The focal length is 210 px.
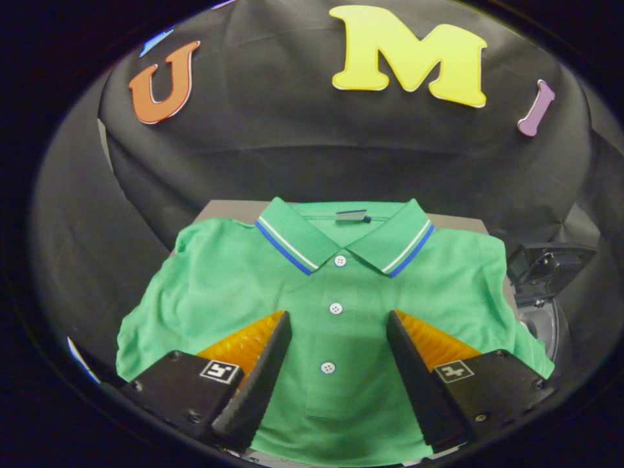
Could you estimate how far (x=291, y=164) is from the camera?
1.759 ft

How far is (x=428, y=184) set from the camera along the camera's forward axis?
1.741ft

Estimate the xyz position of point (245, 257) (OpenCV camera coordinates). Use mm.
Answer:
(-54, 21, 162)

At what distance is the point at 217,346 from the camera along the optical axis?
0.270 feet

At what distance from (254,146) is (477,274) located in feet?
1.839

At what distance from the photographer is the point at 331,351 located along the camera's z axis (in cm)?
10.3

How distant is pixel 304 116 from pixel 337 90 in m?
0.108

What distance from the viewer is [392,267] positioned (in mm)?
139

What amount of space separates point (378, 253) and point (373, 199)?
49.4 cm

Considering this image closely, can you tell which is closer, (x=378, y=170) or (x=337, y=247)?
(x=337, y=247)

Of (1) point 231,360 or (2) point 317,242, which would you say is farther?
(2) point 317,242

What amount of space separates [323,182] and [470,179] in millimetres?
458

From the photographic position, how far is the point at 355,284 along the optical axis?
0.139 m

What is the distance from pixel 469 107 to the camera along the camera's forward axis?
30.4cm

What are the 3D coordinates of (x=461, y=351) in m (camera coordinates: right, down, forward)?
(0.067, 0.064, 0.063)

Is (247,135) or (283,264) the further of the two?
(247,135)

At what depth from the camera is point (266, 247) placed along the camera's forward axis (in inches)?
6.67

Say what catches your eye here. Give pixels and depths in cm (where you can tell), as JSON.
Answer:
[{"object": "green polo shirt", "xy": [337, 305], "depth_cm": 13.1}, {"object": "black booth cloth", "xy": [285, 149], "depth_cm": 50.2}, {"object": "washing machine", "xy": [541, 312]}, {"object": "dark raised lid", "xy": [548, 263]}]
